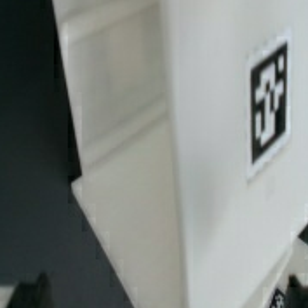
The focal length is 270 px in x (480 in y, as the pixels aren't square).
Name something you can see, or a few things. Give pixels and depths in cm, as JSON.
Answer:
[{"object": "tag", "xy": [270, 103], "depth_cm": 9.8}]

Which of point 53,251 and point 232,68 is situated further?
point 53,251

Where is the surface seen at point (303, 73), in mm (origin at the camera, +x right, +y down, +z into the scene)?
(58, -17, 107)

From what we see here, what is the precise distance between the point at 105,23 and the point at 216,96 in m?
0.11

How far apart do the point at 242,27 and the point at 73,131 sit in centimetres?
12.1

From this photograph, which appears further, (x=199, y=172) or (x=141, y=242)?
(x=141, y=242)

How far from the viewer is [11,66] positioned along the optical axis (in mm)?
151

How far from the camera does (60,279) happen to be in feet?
0.61

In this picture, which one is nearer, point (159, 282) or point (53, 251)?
point (159, 282)

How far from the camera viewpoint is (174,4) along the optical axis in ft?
0.23

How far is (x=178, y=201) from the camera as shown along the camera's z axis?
0.08 meters

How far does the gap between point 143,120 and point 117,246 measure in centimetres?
7.5

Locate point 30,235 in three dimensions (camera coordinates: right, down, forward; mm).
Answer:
(-76, 28, 170)

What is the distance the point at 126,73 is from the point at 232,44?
114 millimetres

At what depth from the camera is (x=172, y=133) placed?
7.6 centimetres

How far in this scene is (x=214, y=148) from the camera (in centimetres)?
8.5

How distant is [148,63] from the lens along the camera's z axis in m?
0.20

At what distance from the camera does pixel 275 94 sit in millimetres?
99
